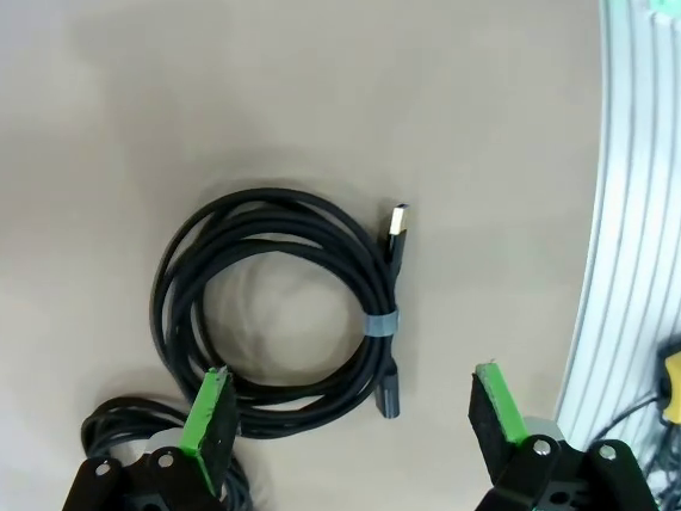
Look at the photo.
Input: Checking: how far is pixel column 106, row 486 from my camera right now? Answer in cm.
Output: 8.3 centimetres
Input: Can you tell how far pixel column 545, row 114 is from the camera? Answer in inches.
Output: 7.6 inches
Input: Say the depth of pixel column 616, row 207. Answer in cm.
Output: 35.5 centimetres
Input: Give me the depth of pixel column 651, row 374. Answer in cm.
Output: 42.1 centimetres
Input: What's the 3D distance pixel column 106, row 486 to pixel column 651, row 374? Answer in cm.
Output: 56.2 centimetres
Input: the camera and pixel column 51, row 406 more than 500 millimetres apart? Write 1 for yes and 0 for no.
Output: 0
